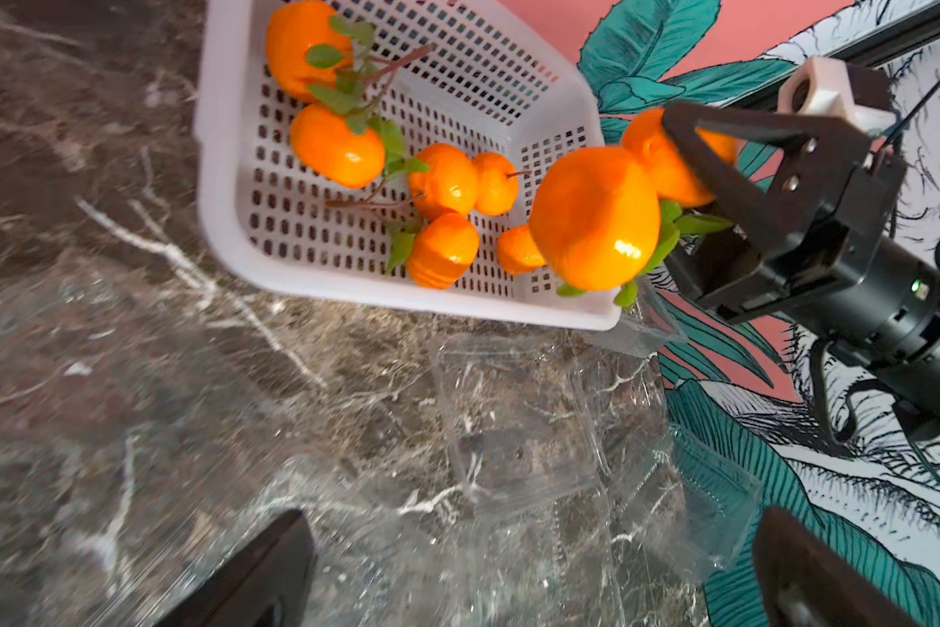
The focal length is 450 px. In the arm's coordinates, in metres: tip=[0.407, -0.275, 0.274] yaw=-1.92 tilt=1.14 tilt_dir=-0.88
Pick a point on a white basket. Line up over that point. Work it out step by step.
White basket: at (204, 114)
Spot straight below the gripper: (187, 511)
Error right in the image ≈ -0.061 m (as if seen from straight overhead; perspective puts the point's pixel right of the landing spot)
Error up in the image ≈ 0.155 m
Image right, in the arm's axes = (cos(yaw), sin(yaw)) = (cos(-1.92), sin(-1.92)) = (-0.342, -0.940)
Image up, in the arm's axes = (-sin(yaw), cos(yaw)) = (0.940, -0.342)
Move = error right · image right + error up · image up = -0.061 · (-0.342, -0.940) + 0.155 · (0.940, -0.342) = (0.167, 0.004) m
New position = tip + move = (0.407, -0.275) + (0.167, 0.004) = (0.574, -0.271) m
Length of the move = √(0.167² + 0.004²) = 0.167 m
Lined up before the move (within 0.02 m)? 0.167 ≥ 0.02, so no
